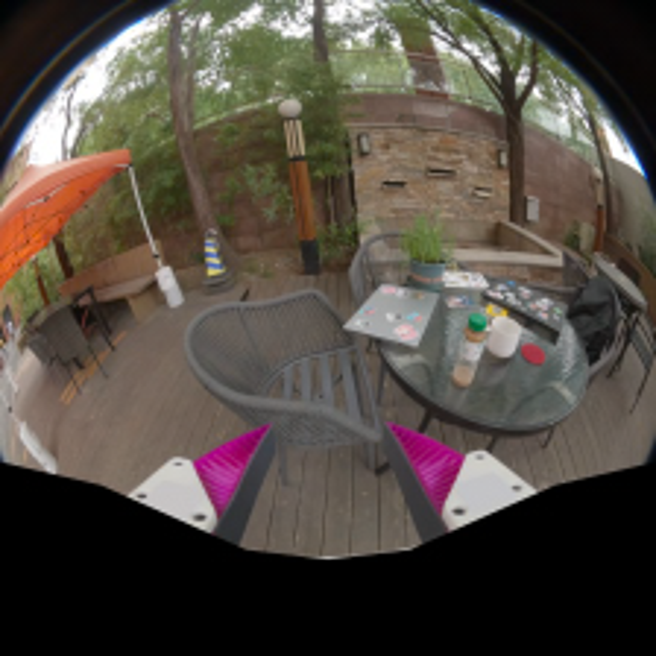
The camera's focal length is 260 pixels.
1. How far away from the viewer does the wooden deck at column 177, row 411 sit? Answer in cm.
Roughly 137.5 centimetres.
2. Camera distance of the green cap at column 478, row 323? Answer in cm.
Roughly 44.5 centimetres.
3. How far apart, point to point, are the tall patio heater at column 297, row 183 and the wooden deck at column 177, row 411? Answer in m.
Roughly 2.418 metres.
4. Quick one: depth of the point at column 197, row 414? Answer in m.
Roughly 1.367 metres.
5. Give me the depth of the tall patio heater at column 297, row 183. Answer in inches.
Roughly 95.5 inches.
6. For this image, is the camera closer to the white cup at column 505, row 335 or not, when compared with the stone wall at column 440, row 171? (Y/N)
Y.
